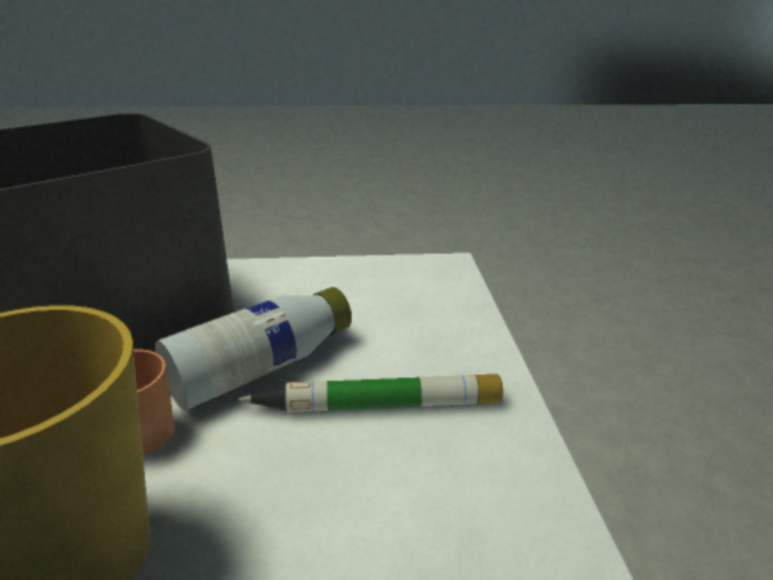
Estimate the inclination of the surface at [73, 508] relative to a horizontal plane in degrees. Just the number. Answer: 83
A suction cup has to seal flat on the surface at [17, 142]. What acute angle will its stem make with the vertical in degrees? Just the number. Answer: 90
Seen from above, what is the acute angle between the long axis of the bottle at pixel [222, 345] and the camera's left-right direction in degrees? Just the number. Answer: 40
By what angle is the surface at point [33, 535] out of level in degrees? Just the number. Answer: 83
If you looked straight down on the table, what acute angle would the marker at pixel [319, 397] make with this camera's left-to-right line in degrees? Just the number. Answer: 5
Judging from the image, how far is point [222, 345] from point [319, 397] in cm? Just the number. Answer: 6
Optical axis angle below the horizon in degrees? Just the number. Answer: 30
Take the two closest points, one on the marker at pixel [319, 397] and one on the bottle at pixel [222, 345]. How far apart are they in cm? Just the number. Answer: 1
